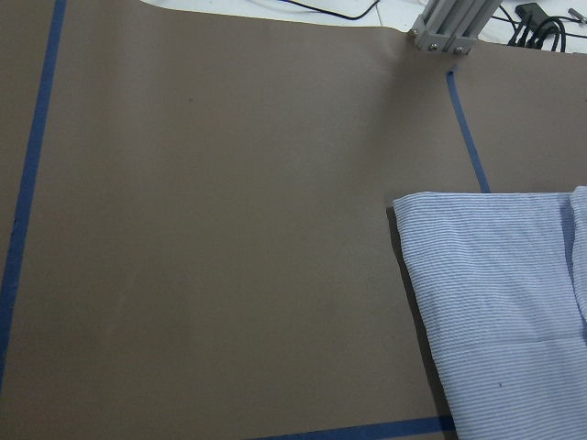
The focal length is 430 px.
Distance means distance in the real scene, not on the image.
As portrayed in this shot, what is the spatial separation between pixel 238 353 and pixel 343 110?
24.3 centimetres

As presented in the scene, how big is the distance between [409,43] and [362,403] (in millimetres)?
374

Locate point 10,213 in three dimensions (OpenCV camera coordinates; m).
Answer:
(-0.198, -0.007, 0.298)

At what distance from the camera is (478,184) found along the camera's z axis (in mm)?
401

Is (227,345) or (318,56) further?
(318,56)

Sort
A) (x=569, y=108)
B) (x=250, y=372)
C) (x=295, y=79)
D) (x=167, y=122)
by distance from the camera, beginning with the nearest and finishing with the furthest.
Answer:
(x=250, y=372) → (x=167, y=122) → (x=295, y=79) → (x=569, y=108)

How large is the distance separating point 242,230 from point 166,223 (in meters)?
0.06

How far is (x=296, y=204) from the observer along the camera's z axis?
35.0cm

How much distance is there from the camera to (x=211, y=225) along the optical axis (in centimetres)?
32.7

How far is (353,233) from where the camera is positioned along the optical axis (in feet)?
1.15

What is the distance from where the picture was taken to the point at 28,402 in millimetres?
253

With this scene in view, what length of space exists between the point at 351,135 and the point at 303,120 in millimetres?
47

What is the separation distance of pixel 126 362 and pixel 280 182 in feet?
0.58

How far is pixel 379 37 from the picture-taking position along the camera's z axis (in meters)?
0.46

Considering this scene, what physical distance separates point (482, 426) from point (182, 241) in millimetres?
251

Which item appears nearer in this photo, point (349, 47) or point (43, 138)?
point (43, 138)

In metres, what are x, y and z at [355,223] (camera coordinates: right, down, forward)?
(0.051, 0.001, 0.355)

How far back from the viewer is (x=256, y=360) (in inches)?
11.47

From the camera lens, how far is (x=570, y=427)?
311mm

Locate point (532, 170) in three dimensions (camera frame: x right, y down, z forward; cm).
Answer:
(23.7, -5.2, 42.4)

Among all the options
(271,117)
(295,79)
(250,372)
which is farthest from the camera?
(295,79)

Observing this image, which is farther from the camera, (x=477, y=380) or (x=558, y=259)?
(x=558, y=259)

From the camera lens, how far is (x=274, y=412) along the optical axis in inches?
11.01
